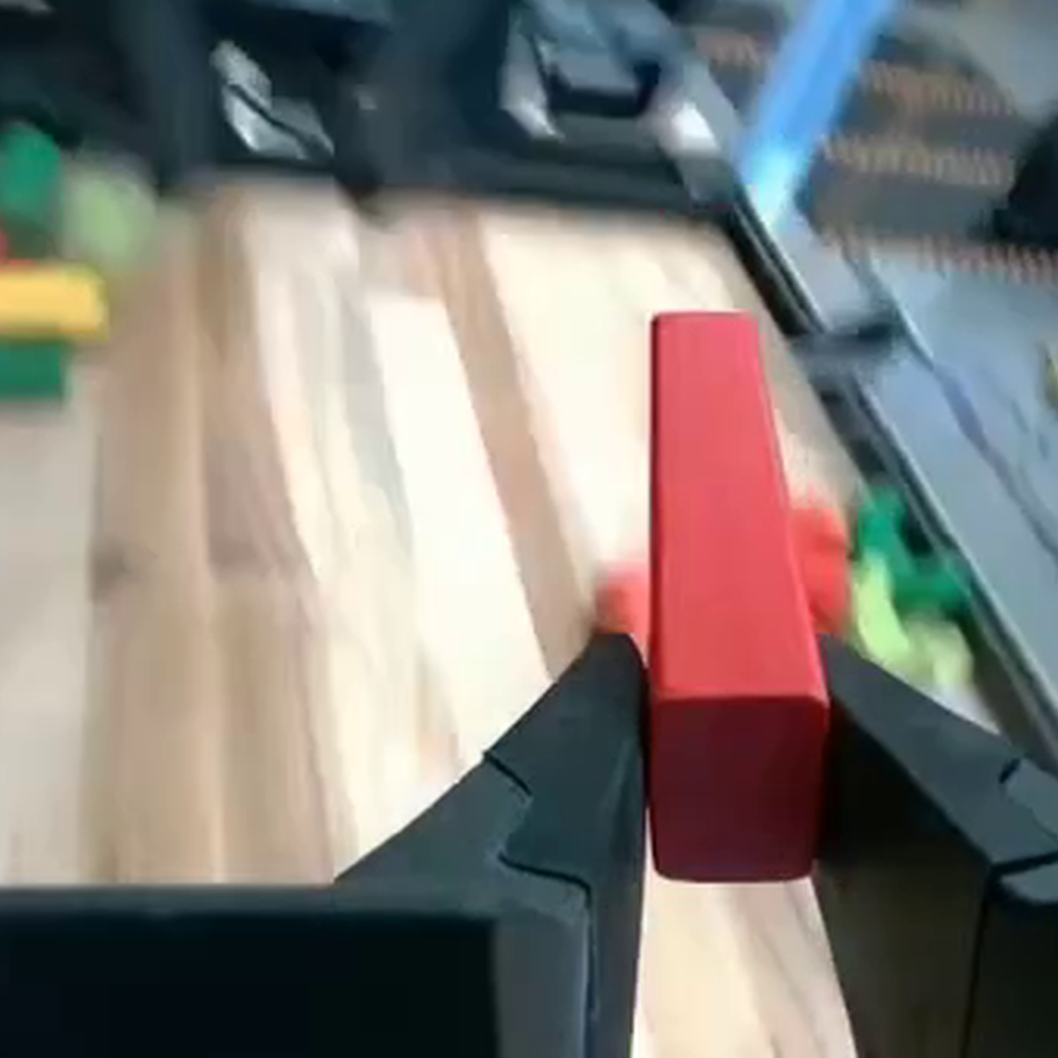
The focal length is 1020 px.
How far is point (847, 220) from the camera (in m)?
2.692
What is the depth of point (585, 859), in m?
0.063
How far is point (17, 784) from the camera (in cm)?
33.1
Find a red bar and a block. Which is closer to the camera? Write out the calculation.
Red bar: pixel (738, 672), depth ≈ 8.9 cm
Block: pixel (23, 298), depth ≈ 43.4 cm
Depths: 8.9 < 43.4
Closer to the camera: red bar
